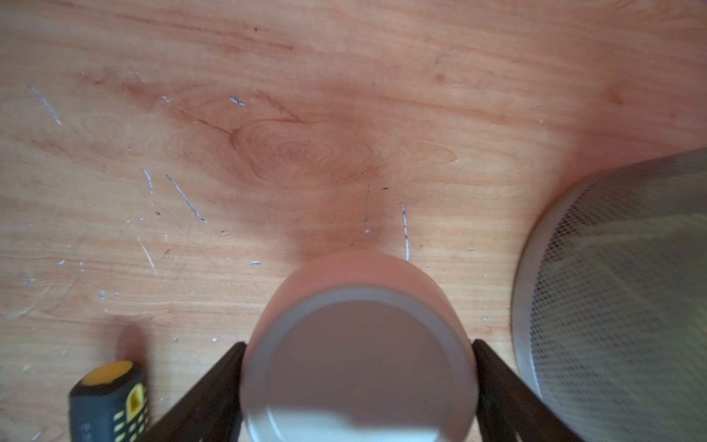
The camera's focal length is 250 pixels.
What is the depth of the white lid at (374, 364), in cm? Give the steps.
Real size ≈ 7.0 cm
Endpoints: (247, 364), (471, 364)
Size in the image = 471 - 247 = 224 px
Distance = focal length · real size / size in the image = 250 · 7.0 / 224 = 7.8 cm
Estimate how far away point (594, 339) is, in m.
0.125
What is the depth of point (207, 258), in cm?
15.2
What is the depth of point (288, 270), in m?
0.158
